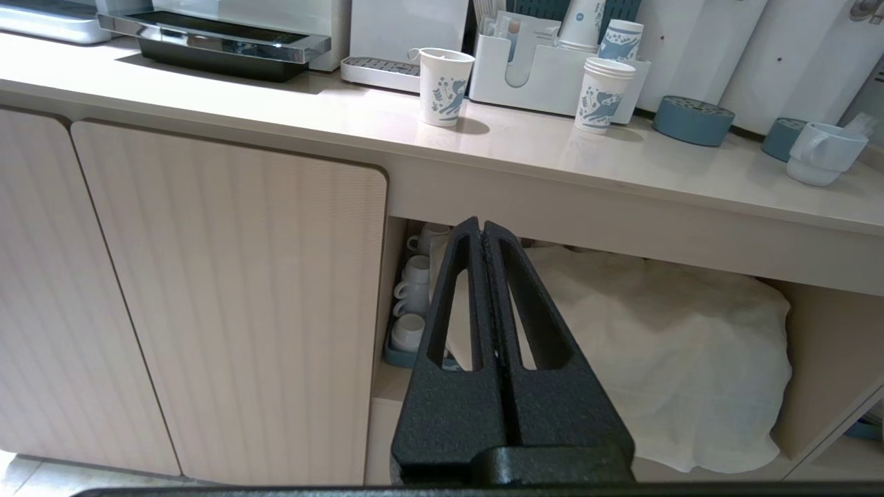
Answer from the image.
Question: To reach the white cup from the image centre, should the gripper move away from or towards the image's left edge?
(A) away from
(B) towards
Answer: A

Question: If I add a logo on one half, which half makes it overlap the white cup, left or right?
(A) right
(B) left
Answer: A

